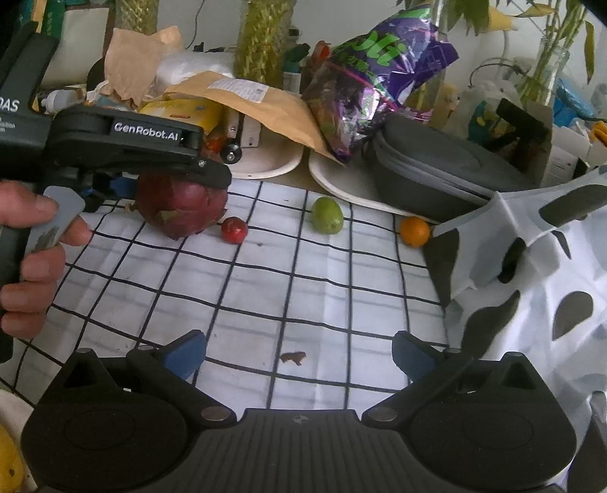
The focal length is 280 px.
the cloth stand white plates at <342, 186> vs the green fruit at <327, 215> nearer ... the green fruit
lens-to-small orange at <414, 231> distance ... 247 millimetres
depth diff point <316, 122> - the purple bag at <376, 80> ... 52 millimetres
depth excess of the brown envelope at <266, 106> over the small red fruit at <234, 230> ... 36 millimetres
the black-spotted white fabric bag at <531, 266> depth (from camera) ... 161 millimetres
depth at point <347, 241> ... 248 millimetres
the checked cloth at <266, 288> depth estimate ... 203 millimetres
